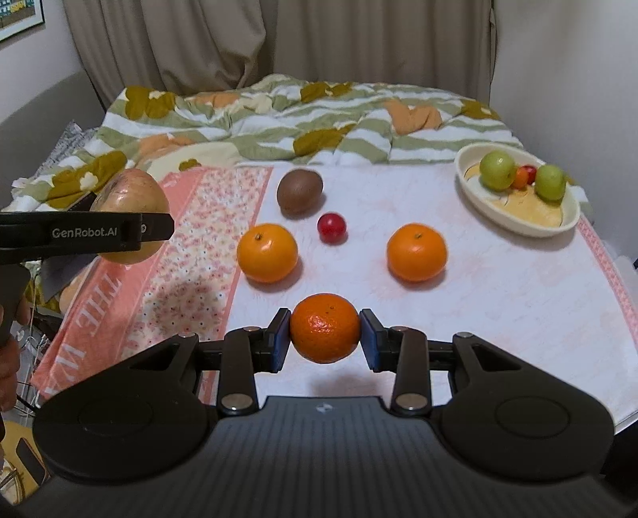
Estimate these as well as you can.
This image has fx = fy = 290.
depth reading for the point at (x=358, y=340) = 12.4 cm.
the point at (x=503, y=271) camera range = 27.9 cm.
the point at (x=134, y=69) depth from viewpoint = 112.4 cm.
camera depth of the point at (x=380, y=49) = 119.4 cm.
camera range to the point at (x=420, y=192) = 37.4 cm.
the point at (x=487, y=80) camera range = 114.4 cm.
